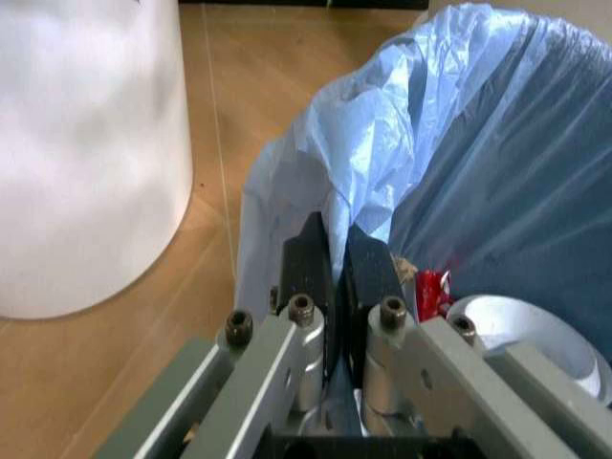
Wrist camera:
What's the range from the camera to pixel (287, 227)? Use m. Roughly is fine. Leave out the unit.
0.14
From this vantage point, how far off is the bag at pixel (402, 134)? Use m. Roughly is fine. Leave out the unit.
0.12
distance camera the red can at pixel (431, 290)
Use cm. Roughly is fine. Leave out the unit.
26
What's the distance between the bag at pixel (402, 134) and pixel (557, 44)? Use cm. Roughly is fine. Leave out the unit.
10
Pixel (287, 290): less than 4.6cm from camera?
nope
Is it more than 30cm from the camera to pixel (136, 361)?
yep
